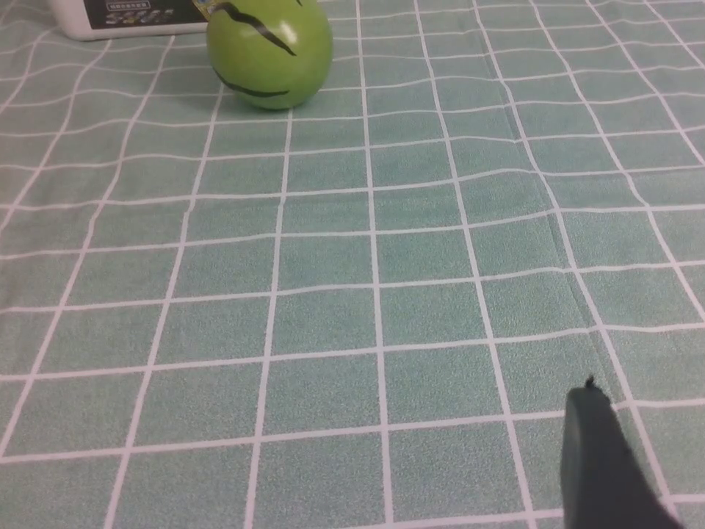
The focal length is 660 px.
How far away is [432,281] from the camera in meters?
0.31

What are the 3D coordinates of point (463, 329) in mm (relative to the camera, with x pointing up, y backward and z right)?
(-28, -286, 48)

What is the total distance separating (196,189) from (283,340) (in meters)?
0.13

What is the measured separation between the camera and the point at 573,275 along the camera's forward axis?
306 millimetres

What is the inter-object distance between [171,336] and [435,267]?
12.3cm

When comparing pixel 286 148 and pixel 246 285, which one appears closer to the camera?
pixel 246 285

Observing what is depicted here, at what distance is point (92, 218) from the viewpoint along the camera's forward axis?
1.180ft

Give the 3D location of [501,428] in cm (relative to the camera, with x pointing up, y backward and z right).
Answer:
(-6.2, -24.9, 5.6)

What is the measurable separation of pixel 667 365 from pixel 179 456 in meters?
0.19

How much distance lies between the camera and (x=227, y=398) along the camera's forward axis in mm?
268

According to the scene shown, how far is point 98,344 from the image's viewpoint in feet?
0.96

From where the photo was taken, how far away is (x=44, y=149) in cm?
41.1

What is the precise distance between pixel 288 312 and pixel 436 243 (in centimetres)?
8.2

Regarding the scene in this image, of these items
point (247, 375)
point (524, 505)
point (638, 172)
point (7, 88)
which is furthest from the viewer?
point (7, 88)

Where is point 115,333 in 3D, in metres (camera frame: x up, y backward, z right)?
(-0.030, -0.298, -0.103)

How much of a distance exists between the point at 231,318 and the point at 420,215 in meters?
0.11

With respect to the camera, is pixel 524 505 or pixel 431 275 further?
pixel 431 275

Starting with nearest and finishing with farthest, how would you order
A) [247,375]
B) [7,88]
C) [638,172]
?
[247,375] < [638,172] < [7,88]

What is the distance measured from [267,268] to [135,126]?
0.16 metres

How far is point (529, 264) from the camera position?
31.3 cm

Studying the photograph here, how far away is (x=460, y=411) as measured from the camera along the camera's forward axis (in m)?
0.26

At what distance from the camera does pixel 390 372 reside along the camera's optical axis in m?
0.27

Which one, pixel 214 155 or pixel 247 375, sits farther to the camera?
pixel 214 155
